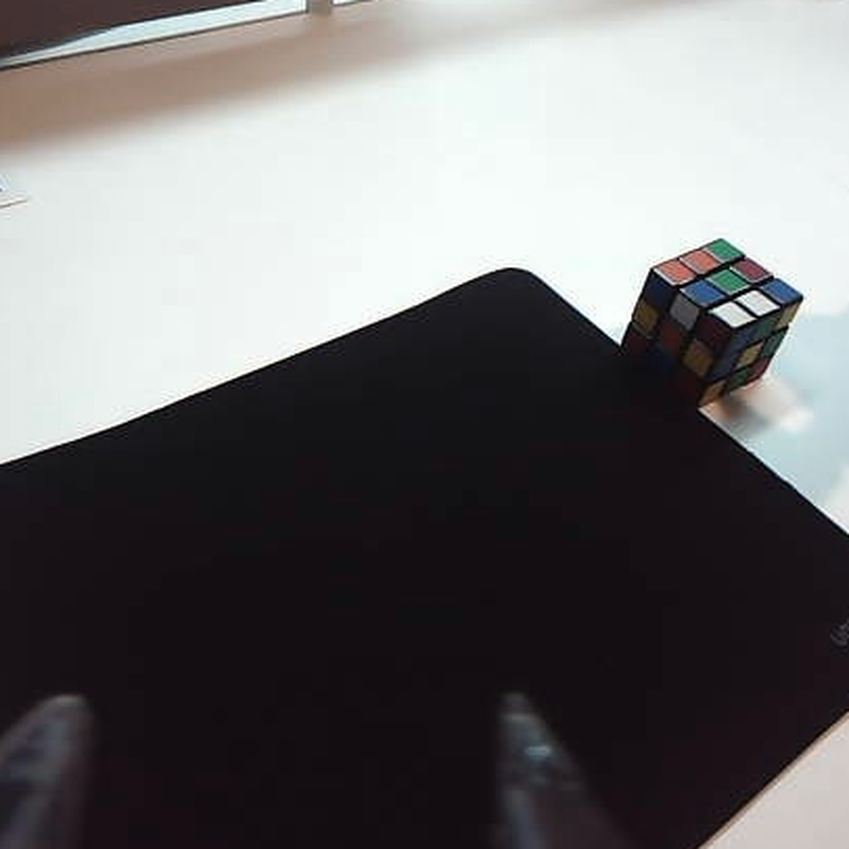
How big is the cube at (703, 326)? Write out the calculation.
Real span ≈ 7.7 cm
Edge pixels: (666, 379), (751, 260)
Span in pixels = √((751 − 666)² + (379 − 260)²) = 146 px
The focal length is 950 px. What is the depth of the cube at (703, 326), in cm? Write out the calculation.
Distance = focal length × real span / span in pixels = 950 × 7.7 / 146 = 50.1 cm
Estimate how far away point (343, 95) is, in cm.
70.3
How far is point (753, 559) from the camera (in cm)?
43.3
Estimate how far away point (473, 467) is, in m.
0.455
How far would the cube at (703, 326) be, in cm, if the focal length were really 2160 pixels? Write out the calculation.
Distance = focal length × real span / span in pixels = 2160 × 7.7 / 146 = 113.9 cm
